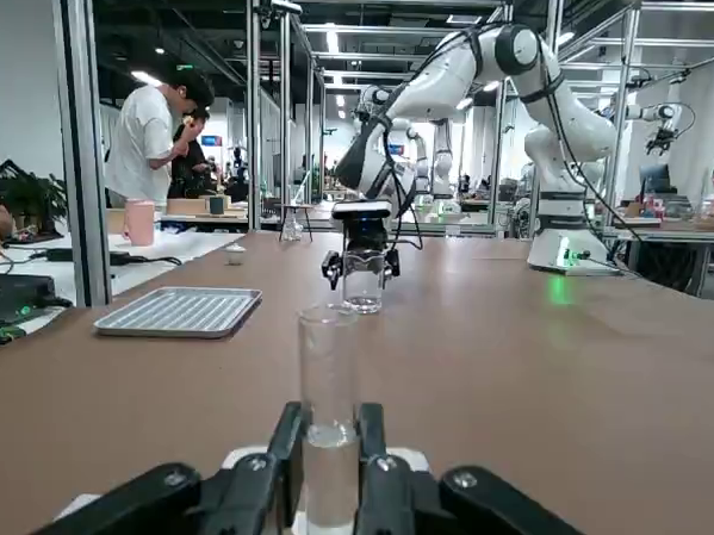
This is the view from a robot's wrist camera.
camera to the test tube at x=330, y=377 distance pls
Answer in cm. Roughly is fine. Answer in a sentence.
In this image, the depth of the test tube at x=330, y=377 is roughly 14 cm.
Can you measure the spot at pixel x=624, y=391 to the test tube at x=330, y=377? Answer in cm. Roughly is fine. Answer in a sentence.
The test tube at x=330, y=377 lies at a distance from the spot at pixel x=624, y=391 of about 48 cm.
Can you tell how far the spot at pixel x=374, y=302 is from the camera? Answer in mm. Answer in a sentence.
The distance from the camera to the spot at pixel x=374, y=302 is 790 mm.
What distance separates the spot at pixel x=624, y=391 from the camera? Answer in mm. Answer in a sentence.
Measured from the camera, the spot at pixel x=624, y=391 is 502 mm away.
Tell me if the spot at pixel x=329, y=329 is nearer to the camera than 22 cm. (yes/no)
yes
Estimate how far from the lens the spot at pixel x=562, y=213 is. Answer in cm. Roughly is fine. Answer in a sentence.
Seen from the camera, the spot at pixel x=562, y=213 lies at a depth of 122 cm.
